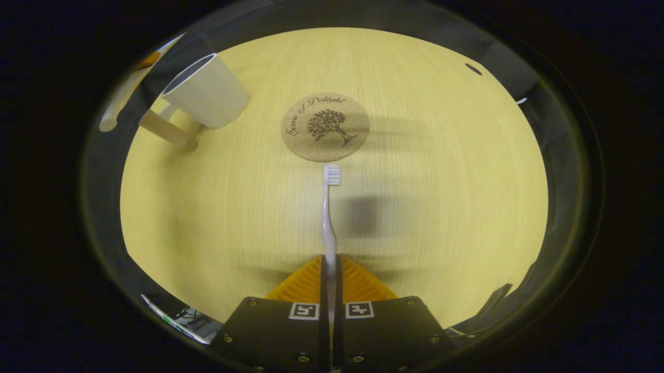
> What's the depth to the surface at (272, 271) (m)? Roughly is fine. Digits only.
0.15
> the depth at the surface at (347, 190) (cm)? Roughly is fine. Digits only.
15
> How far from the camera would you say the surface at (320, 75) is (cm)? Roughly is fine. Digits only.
17
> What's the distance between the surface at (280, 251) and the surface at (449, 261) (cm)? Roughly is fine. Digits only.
17
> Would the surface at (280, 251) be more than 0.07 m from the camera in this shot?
Yes.
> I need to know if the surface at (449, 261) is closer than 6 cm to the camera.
No.
